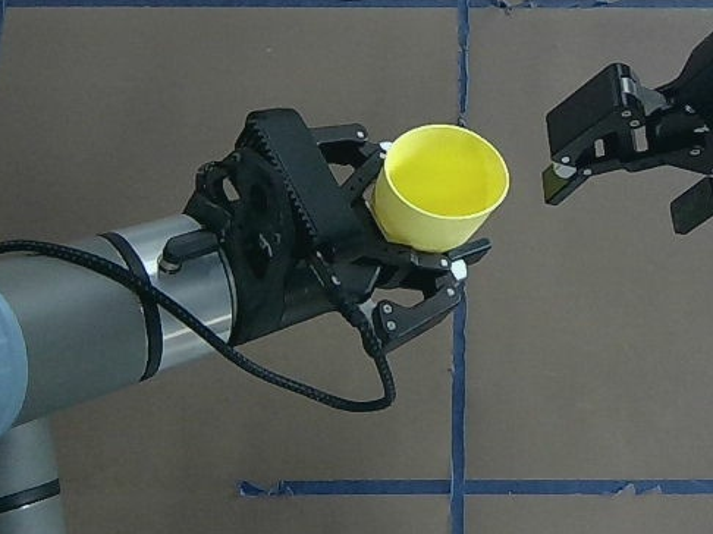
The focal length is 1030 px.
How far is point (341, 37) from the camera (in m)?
0.885
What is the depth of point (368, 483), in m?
0.759
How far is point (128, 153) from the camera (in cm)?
85.1
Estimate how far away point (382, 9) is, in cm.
89.4
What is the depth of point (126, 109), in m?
0.857
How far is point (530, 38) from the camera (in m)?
0.887
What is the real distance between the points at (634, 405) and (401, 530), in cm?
19.5
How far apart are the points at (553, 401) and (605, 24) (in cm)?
32.2
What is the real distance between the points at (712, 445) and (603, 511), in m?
0.095
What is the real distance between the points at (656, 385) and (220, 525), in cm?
33.7
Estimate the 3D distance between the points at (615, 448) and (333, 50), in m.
0.398
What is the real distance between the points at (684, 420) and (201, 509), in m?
0.362
